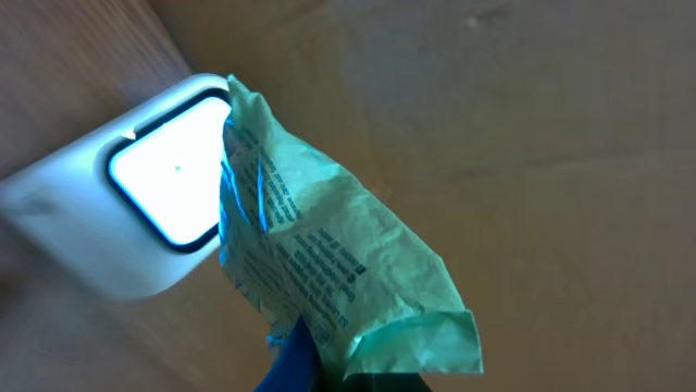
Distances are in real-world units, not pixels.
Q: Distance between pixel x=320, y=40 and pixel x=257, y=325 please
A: 0.239 meters
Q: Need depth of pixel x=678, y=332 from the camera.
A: 0.269 meters
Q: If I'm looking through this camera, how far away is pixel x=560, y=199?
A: 0.250 meters
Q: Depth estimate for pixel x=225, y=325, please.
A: 0.283 meters
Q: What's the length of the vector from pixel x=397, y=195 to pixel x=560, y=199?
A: 0.122 meters
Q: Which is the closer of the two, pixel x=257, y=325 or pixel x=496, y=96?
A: pixel x=496, y=96
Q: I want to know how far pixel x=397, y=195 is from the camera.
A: 0.305 meters
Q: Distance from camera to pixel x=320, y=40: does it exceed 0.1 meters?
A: yes
